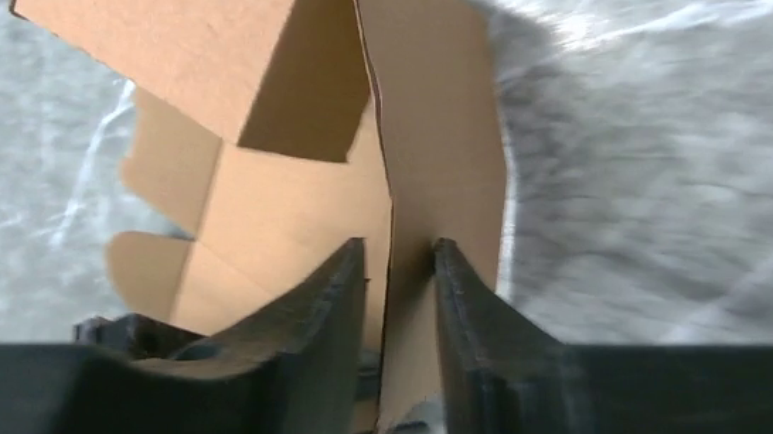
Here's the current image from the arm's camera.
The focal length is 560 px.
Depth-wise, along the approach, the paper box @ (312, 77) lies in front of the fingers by 3 centimetres.
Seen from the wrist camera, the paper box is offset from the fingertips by 2 centimetres to the left.
